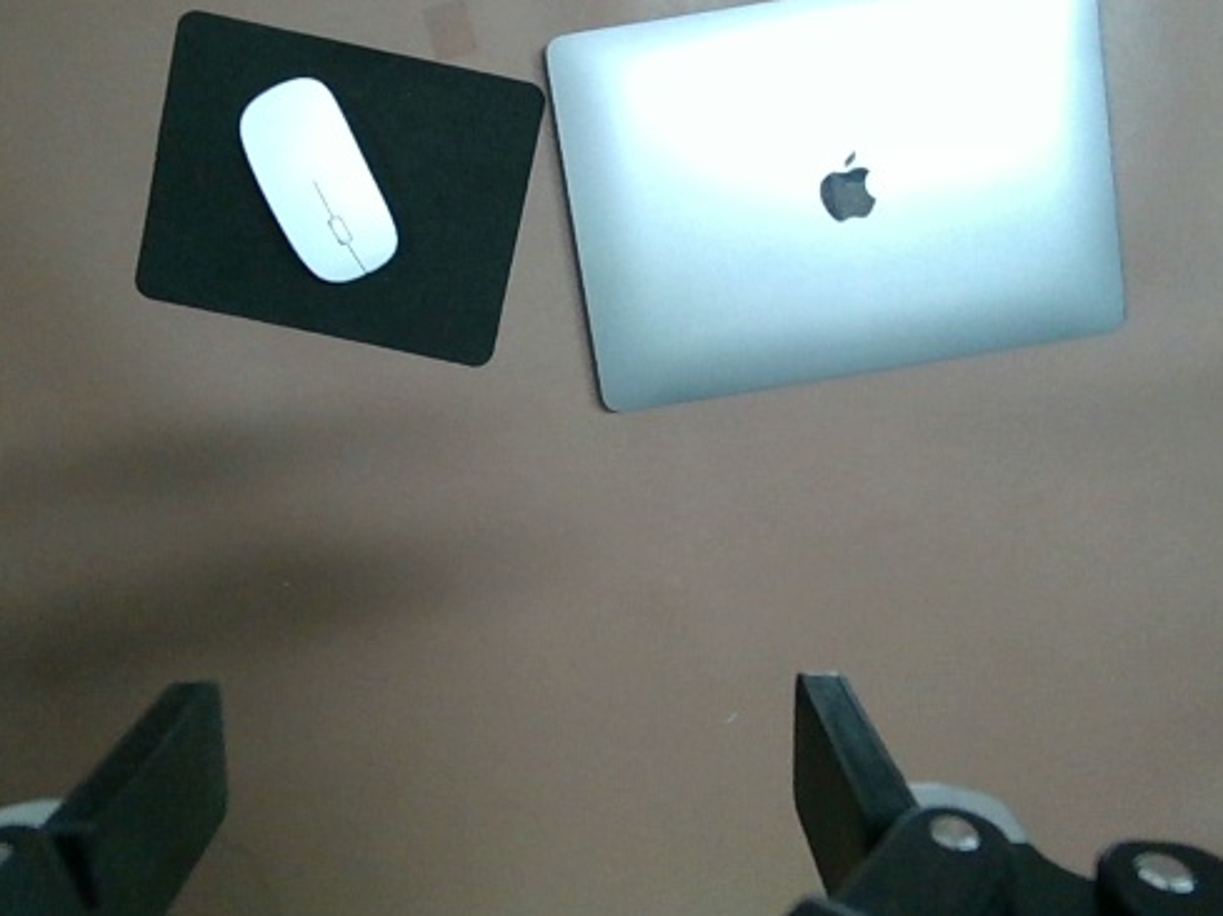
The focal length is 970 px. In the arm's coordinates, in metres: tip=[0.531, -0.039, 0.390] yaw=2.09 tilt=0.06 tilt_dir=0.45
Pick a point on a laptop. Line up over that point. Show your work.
Laptop: at (844, 183)
Going straight down, the gripper lands at: (561, 342)
Offset right in the picture ≈ 0.159 m
Offset up in the picture ≈ 0.087 m
Picture right, in the arm's axes = (cos(yaw), sin(yaw)) = (cos(2.09), sin(2.09)) = (-0.496, 0.868)
Picture up, in the arm's axes = (-sin(yaw), cos(yaw)) = (-0.868, -0.496)
Move = offset right * picture right + offset up * picture up = 0.159 * (-0.496, 0.868) + 0.087 * (-0.868, -0.496) = (-0.154, 0.095) m
New position = tip + move = (0.531, -0.039) + (-0.154, 0.095) = (0.377, 0.056) m
Distance to move = sqrt((-0.154)^2 + 0.095^2) = 0.181 m
Lined up already (within 0.02 m)? 0.181 >= 0.02, so no
